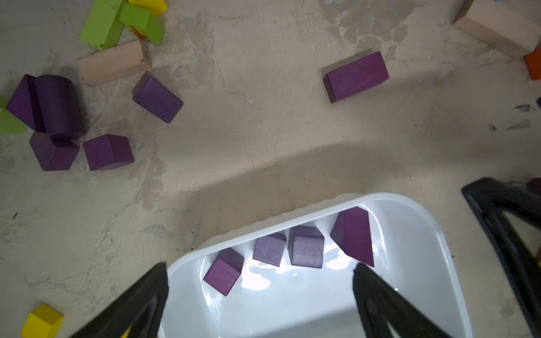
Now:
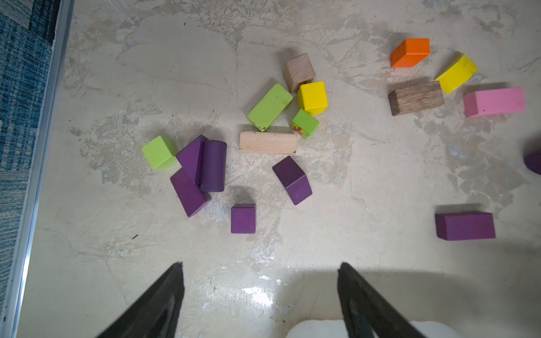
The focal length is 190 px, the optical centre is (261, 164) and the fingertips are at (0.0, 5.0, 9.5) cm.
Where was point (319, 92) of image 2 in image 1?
out of view
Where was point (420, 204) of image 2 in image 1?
[304, 73]
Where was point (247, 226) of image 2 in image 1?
[103, 156]
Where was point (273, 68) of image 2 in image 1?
out of view
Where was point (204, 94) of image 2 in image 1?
[35, 35]
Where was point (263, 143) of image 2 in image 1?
[105, 63]
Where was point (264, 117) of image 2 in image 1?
[98, 33]
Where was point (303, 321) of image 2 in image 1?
[204, 241]
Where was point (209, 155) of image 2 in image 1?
[44, 95]
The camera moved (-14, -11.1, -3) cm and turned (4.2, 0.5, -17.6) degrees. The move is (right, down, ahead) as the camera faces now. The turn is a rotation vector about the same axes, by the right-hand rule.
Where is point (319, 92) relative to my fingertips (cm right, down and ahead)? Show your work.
Match in image 1: out of view, so can't triangulate
Depth by eye ≈ 23.2 cm
Right of the camera ≈ 7.2 cm
Down from the camera ≈ -8.2 cm
From the fingertips = (right, down, depth) - fingertips = (7.2, -8.2, 23.2) - (0.0, 5.0, 9.5) = (7.2, -13.2, 13.7) cm
Between the fingers? no
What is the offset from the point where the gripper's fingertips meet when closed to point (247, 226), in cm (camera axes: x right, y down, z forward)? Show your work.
Match in image 1: (103, 156)
Lens distortion: small
Corrected for the turn = (103, 156) rotated by (-4.2, -0.5, 17.6) degrees = (109, 122)
Parallax in x = 109 - 247 = -138 px
Pixels from centre = 109 - 261 = -152 px
Depth = (focal length × move right - pixels from centre × move ahead) / parallax = (190 × (-14) - (-152) × (-3)) / (-138) = (-2660 - 456) / (-138) = -3116 / (-138) = 22.6 cm
Right of the camera ≈ -1.7 cm
Down from the camera ≈ 6.9 cm
From the fingertips = (right, down, depth) - fingertips = (-1.7, 6.9, 22.6) - (0.0, 5.0, 9.5) = (-1.7, 1.9, 13.1) cm
Between the fingers? no
